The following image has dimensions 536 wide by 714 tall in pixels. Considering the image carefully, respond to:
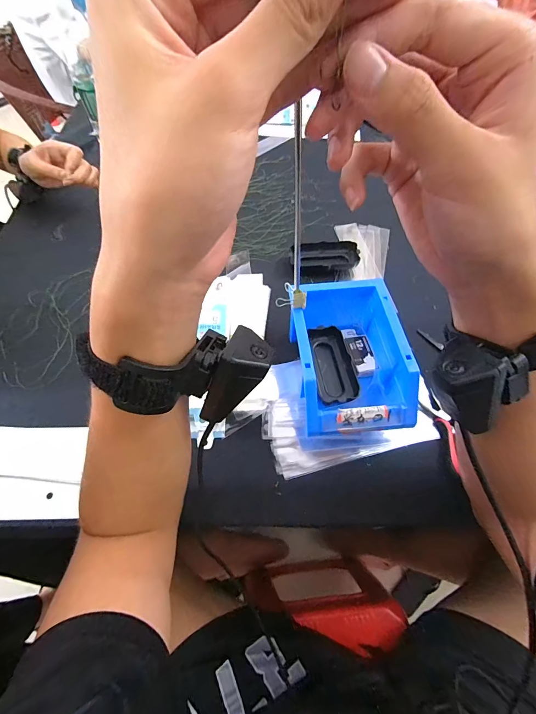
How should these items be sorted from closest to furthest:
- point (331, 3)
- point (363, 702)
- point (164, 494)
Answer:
point (331, 3) < point (164, 494) < point (363, 702)

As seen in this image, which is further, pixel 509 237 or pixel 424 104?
pixel 509 237

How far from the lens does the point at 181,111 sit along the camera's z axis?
9.7 centimetres

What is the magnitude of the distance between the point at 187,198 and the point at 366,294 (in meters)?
0.352

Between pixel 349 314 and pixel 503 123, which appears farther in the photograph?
pixel 349 314

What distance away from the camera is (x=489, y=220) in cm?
13.8

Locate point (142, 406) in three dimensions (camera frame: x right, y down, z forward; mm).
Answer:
(-71, 28, 178)

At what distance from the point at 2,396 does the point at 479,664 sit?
2.485 ft

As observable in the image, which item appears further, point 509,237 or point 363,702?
point 363,702

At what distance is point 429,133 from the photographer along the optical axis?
12.2cm

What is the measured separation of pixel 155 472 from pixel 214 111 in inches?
8.72

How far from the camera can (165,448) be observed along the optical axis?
22.6 centimetres

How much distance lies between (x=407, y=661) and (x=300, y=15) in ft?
2.216

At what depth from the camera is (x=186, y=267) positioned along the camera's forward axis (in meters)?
0.135

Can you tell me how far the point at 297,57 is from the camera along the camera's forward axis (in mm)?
105

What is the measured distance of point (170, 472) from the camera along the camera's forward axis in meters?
0.249

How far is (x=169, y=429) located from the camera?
0.697 ft

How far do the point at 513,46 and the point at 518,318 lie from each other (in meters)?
0.124

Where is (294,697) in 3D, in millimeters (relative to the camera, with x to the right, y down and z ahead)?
(36, 453, 421)

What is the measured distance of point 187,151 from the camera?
0.330 feet

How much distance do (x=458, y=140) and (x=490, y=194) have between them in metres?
0.026

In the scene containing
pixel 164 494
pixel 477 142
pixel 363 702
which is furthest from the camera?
pixel 363 702

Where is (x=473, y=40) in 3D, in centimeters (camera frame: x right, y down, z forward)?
(8.2, -12.6, 12.5)
